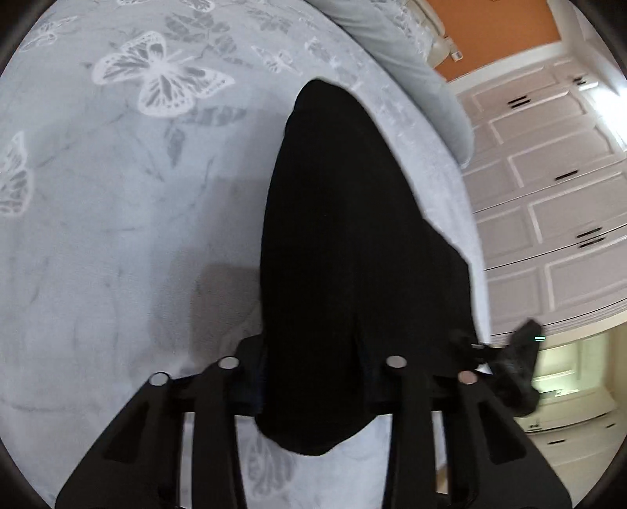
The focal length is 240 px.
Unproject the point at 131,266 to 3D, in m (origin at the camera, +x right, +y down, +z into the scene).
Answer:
(-0.086, 0.006, 0.092)

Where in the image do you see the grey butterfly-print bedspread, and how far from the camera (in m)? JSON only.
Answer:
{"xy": [118, 196], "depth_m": 0.091}

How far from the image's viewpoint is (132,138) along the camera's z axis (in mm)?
99

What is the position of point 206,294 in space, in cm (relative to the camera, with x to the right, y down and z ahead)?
(-5.5, 2.1, 11.6)

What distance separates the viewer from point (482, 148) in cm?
138.6

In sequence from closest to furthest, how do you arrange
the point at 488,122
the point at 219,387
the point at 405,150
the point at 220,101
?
the point at 219,387
the point at 220,101
the point at 405,150
the point at 488,122

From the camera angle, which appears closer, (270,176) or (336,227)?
(336,227)

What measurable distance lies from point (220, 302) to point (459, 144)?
1067mm

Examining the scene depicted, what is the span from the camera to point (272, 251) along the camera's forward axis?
0.117m

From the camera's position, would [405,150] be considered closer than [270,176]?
No

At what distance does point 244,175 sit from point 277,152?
40 mm

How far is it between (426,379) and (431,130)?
2.973 ft

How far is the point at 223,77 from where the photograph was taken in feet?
0.503

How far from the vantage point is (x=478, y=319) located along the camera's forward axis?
1.637 ft

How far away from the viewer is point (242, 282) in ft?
0.432

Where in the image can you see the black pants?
(345, 235)

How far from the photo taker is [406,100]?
1.999 feet

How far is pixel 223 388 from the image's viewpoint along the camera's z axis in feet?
0.207

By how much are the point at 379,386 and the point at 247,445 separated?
95 mm
